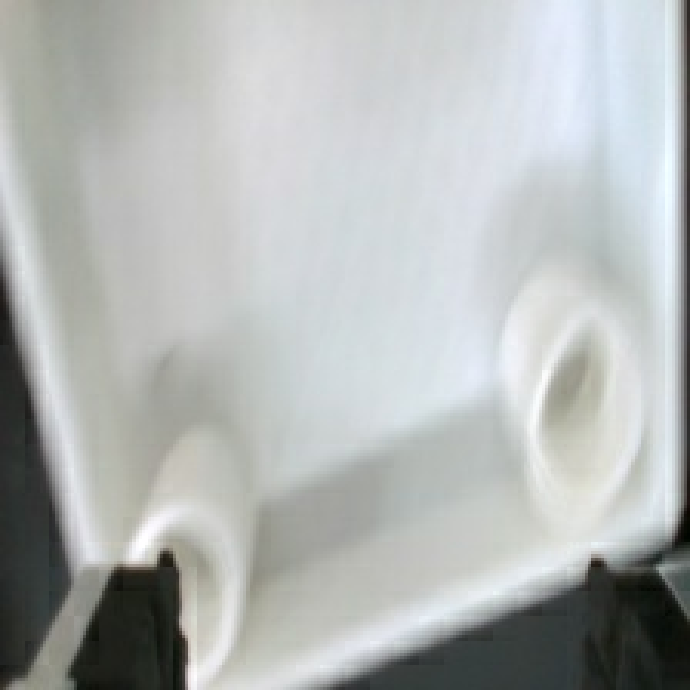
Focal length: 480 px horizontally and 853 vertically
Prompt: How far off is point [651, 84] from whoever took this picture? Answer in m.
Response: 0.150 m

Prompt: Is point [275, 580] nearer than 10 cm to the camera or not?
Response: Nope

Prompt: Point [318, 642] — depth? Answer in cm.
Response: 17.7 cm

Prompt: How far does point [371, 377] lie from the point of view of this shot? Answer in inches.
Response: 6.3 in

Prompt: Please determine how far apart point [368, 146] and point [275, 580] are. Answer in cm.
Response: 9.1 cm

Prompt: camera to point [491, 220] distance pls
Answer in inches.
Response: 6.1 in

